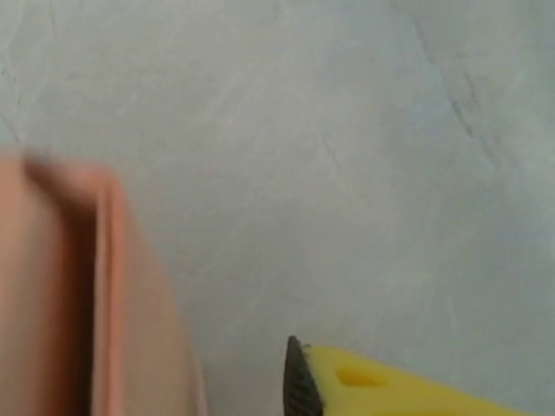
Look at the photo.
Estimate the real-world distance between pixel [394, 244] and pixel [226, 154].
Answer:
roughly 38 mm
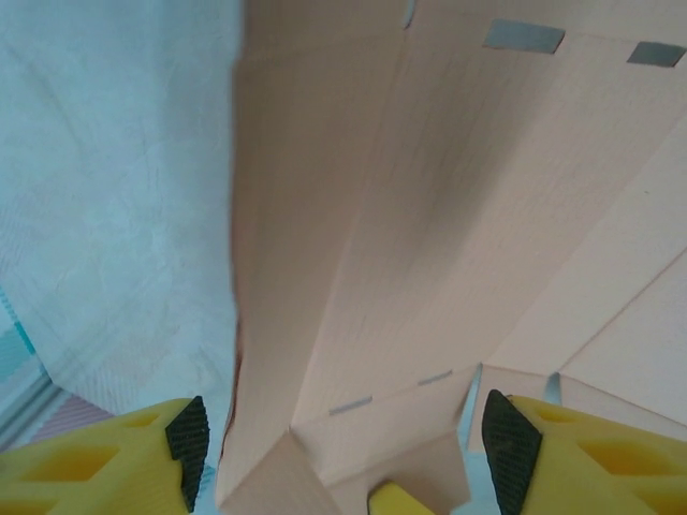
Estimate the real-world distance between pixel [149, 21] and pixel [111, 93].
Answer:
roughly 51 mm
